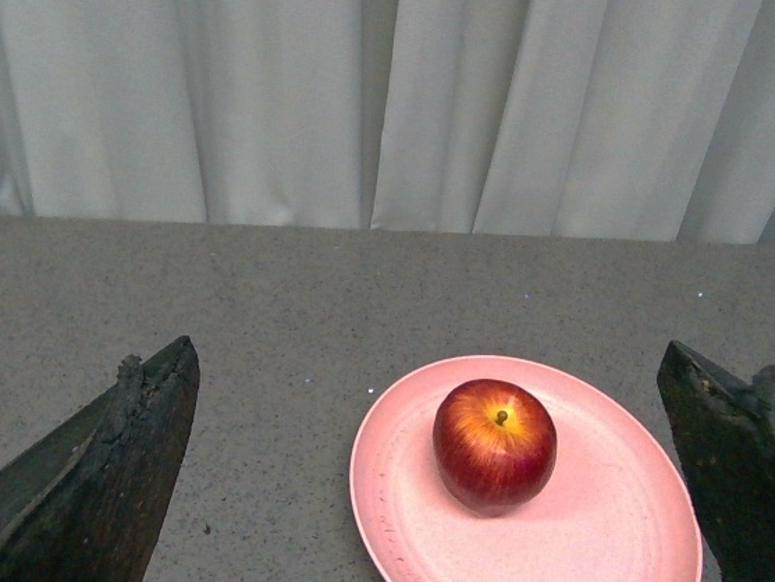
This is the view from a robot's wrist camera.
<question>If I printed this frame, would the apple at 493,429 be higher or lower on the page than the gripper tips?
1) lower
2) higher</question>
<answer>1) lower</answer>
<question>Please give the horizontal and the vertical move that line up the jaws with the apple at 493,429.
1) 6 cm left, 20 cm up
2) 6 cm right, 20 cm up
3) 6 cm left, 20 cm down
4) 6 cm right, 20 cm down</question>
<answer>4) 6 cm right, 20 cm down</answer>
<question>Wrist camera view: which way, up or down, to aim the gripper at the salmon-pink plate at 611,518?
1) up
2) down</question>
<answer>2) down</answer>
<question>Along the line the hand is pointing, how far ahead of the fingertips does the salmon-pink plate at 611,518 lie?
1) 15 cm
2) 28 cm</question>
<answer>1) 15 cm</answer>
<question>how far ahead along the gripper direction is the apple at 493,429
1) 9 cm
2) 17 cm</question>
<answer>2) 17 cm</answer>
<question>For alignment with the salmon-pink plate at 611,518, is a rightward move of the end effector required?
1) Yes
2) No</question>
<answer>1) Yes</answer>
